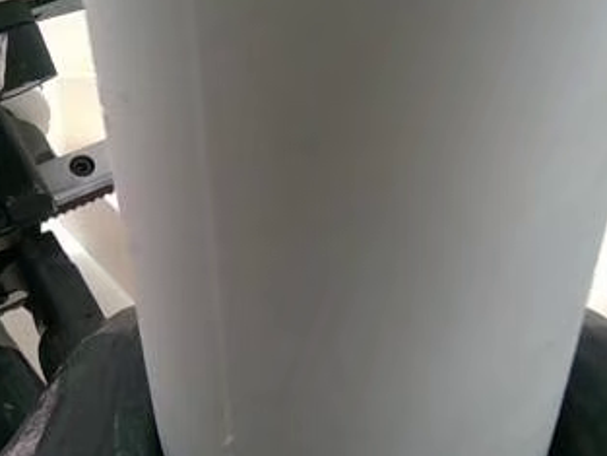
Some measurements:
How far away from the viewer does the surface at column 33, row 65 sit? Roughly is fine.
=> The depth is 14 cm.
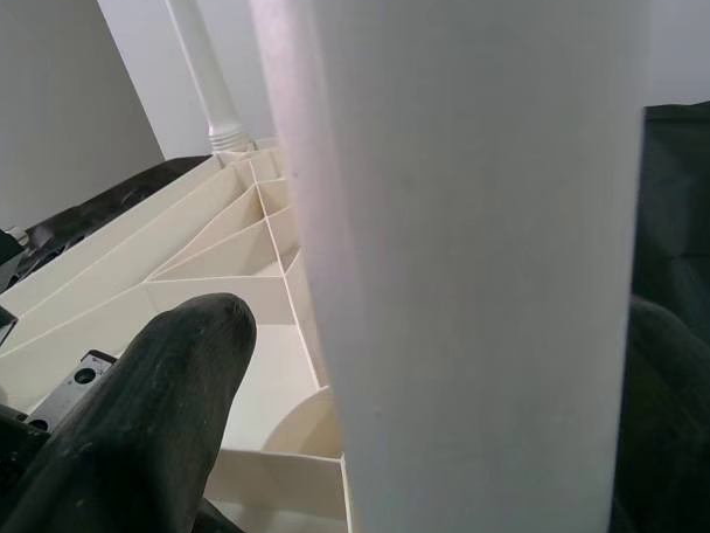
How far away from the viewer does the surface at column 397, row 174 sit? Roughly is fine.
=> The depth is 6 cm.
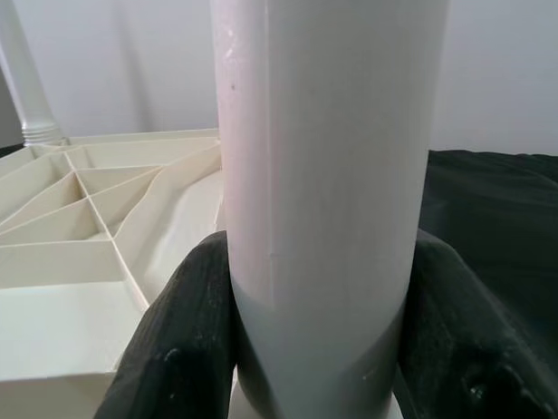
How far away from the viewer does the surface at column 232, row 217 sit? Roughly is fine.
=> The depth is 6 cm.
